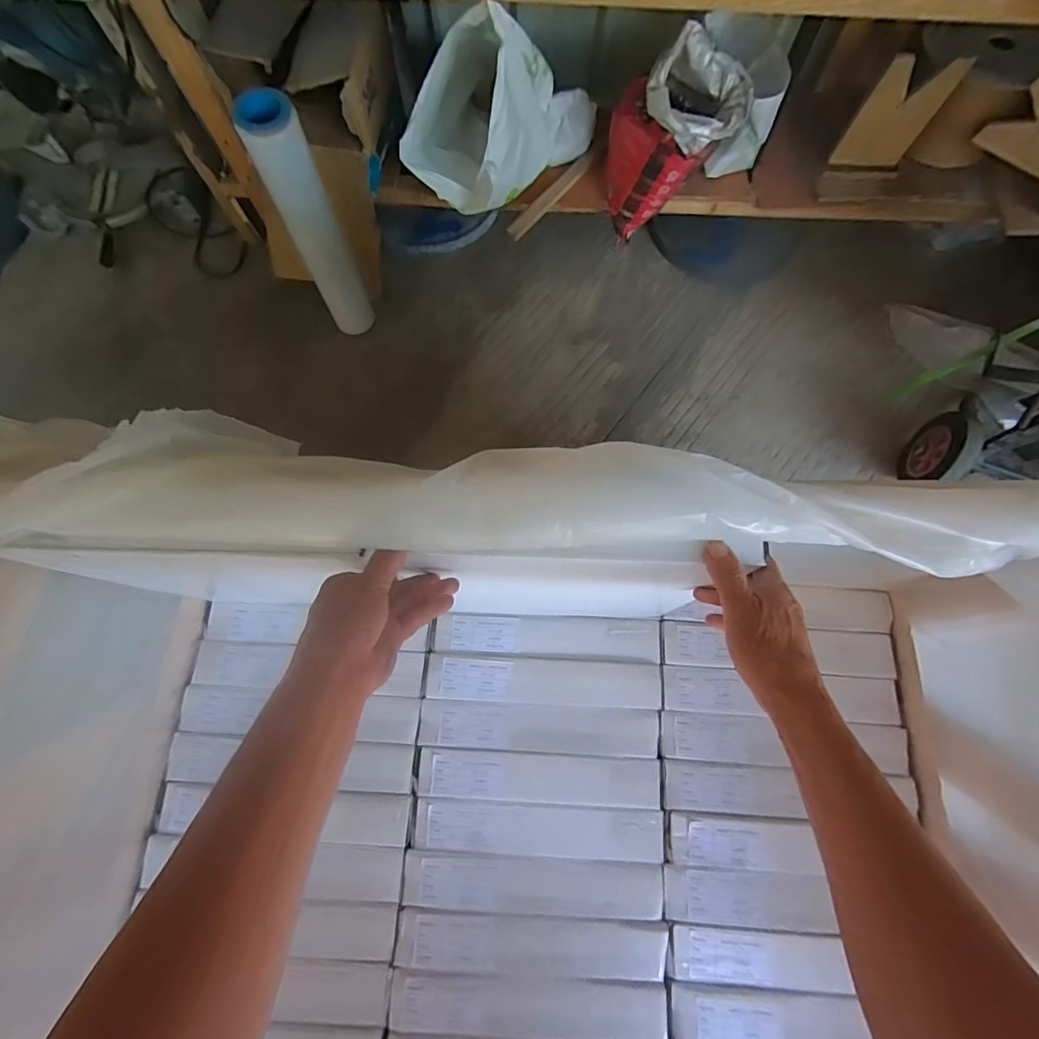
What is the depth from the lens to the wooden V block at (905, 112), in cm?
106.2
